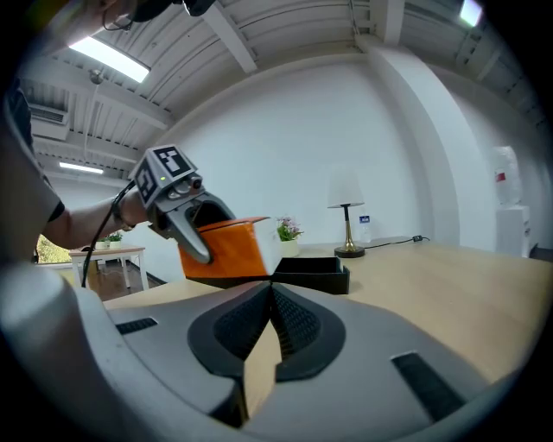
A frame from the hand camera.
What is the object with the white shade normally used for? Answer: Giving light
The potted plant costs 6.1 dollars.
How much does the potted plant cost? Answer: 6.1 dollars
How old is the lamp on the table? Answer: Can't tell from the photo
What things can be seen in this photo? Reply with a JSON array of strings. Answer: ["table lamp", "black open box", "orange and white box", "potted plant", "hand-held gripper", "wooden table", "water dispenser", "ceiling lights"]
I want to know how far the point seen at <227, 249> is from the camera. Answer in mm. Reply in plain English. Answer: About 159 mm.
